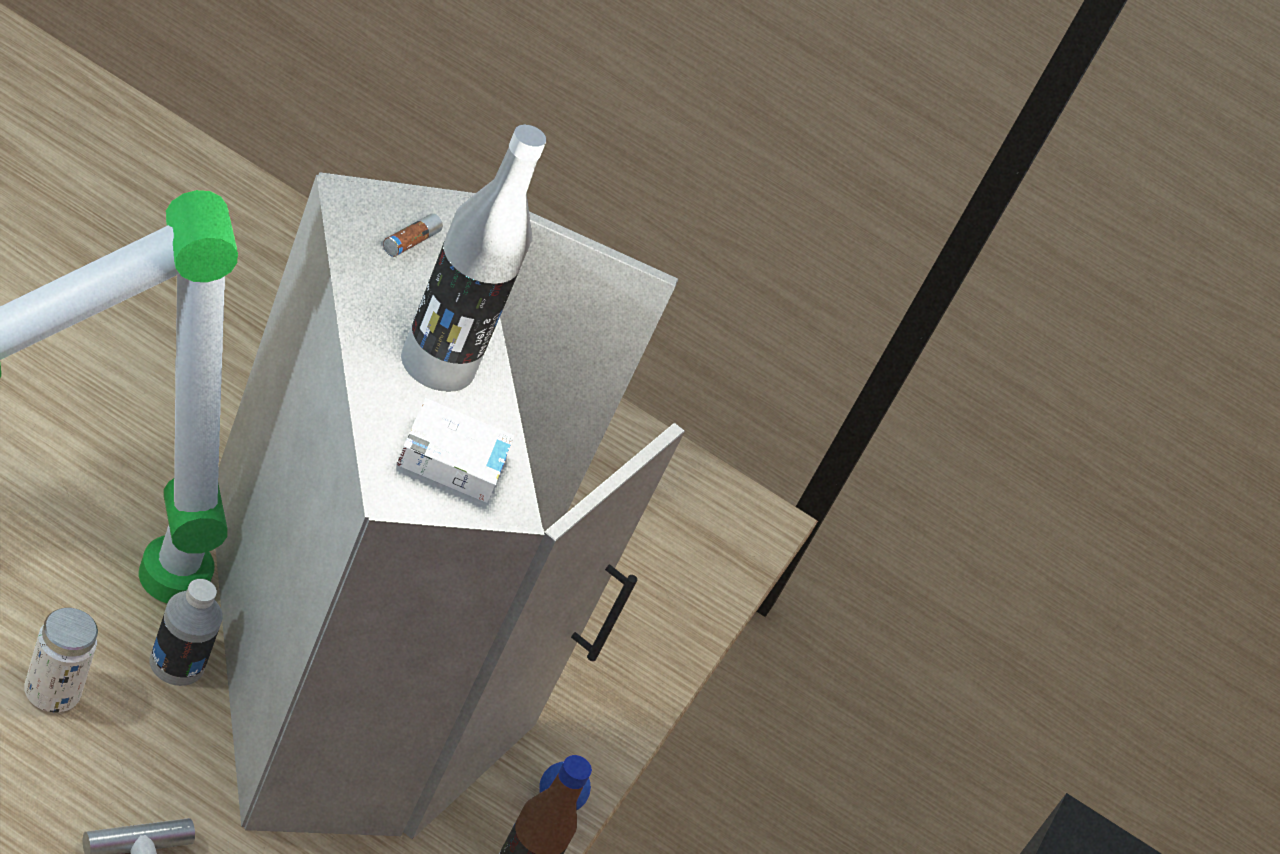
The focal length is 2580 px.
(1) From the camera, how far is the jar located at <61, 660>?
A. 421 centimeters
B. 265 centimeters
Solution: B
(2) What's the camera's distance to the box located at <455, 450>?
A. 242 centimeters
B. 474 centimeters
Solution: A
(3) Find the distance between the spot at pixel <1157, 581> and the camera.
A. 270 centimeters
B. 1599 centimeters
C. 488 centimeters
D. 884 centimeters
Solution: C
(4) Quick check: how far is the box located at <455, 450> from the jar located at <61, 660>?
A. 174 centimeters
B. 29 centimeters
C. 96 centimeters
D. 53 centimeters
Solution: D
